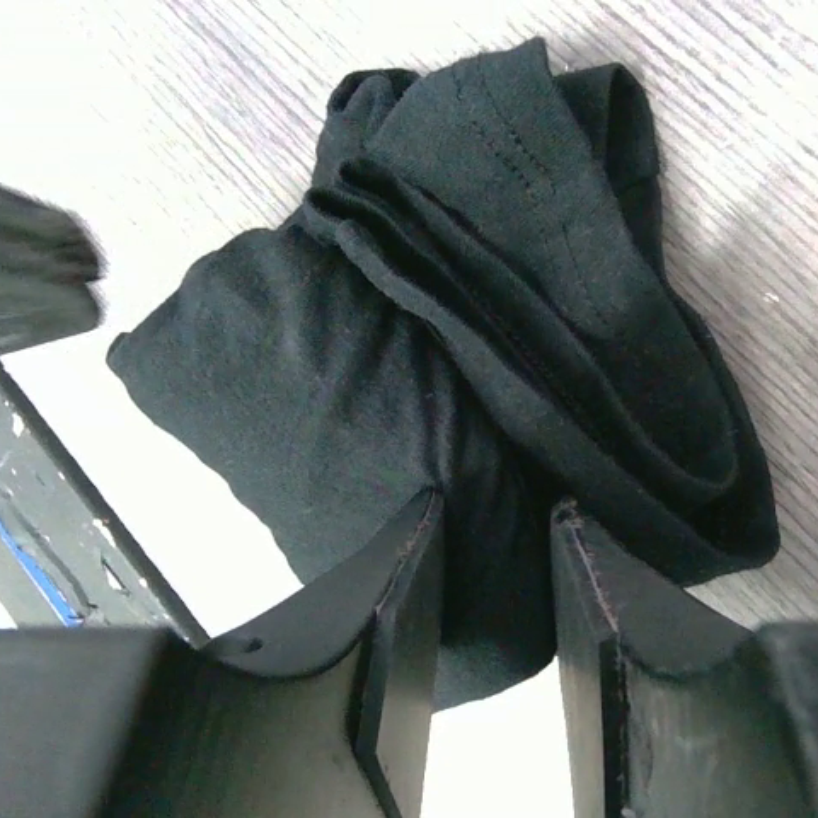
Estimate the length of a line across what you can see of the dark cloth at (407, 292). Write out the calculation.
Physical span ≈ 9.3 cm
Endpoints: (326, 124), (548, 581)
Span in the image = √((548 − 326)² + (581 − 124)²) = 508 px
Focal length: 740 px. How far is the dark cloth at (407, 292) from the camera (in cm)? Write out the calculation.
Distance = focal length × physical span ÷ span in the image = 740 × 9.3 ÷ 508 = 13.5 cm
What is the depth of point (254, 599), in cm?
22.6
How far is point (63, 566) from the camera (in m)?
0.290
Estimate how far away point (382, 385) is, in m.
0.132
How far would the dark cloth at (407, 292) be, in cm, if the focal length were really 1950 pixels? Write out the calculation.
Distance = focal length × physical span ÷ span in the image = 1950 × 9.3 ÷ 508 = 35.7 cm
